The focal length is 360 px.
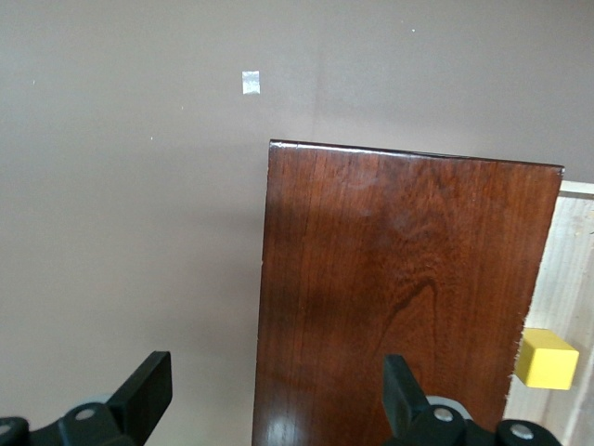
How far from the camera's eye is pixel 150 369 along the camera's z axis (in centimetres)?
13.4

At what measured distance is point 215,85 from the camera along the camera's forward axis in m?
0.502

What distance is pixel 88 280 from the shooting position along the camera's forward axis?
1.886 feet

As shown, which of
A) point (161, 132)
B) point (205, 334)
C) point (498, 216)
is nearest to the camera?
point (498, 216)

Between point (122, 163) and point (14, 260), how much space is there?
25.0cm

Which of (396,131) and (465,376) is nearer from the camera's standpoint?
(465,376)

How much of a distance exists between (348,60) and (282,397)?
42.7 cm

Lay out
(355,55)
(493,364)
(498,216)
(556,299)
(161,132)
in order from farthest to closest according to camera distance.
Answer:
1. (161,132)
2. (355,55)
3. (556,299)
4. (493,364)
5. (498,216)

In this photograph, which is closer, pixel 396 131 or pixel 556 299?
pixel 556 299

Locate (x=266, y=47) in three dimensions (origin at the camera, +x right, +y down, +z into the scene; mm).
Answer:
(-45, -244, 488)

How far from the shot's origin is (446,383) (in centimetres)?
35.6

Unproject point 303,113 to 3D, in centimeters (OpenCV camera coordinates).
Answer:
(0.4, -15.9, 50.6)

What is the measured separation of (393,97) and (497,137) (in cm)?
15.8

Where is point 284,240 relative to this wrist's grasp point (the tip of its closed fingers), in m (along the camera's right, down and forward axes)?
(-0.004, -0.050, 0.167)

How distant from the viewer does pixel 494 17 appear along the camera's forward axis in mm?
469

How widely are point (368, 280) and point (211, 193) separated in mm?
298

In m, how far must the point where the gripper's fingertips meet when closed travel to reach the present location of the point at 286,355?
0.203

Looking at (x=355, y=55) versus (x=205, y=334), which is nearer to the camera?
(x=355, y=55)

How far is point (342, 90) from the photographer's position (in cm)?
49.7

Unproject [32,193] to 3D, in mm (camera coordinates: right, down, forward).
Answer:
(-411, -51, 547)

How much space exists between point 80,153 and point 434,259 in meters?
0.512

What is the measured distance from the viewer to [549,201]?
0.313m

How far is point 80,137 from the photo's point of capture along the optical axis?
1.723 ft

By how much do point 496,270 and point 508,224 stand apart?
0.044 m

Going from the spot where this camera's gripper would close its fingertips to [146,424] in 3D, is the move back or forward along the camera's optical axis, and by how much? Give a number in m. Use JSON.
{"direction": "back", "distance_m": 0.036}

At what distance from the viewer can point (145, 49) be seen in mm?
495

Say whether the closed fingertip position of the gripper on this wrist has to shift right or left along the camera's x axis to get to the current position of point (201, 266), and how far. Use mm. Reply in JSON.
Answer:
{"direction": "left", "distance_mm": 143}
